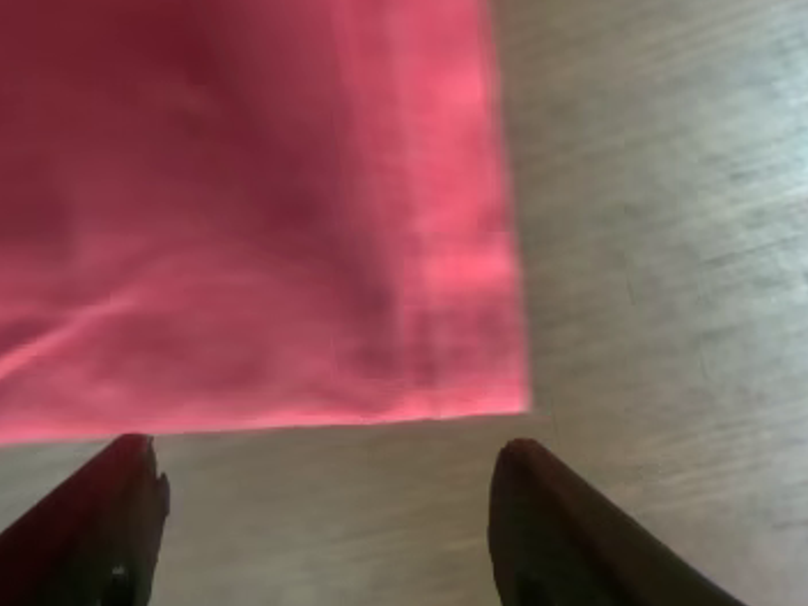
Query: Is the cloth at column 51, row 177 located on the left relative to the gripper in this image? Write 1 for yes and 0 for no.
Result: 1
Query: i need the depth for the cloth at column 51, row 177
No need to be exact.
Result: It's about 12cm away.
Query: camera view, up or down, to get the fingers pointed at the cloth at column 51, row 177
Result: I'd say up.
